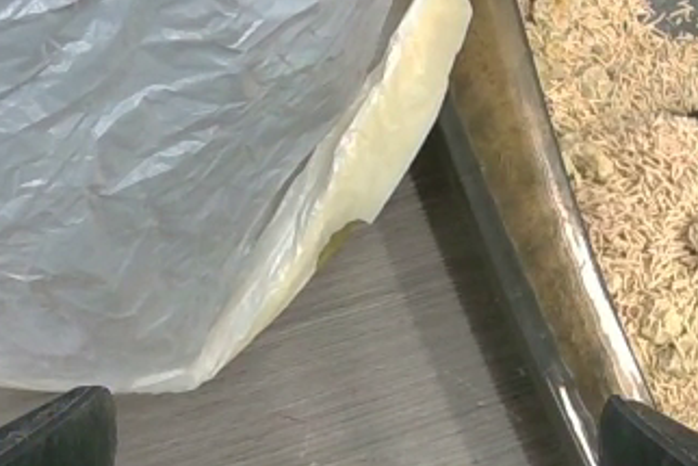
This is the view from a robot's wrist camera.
tcp to the crinkled white bag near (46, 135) along the approach axis, how far
Give it in mm. Just the number.
Answer: 42
Which side of the fingers is the crinkled white bag on, and how far over? Give it in mm.
Answer: 56 to the left
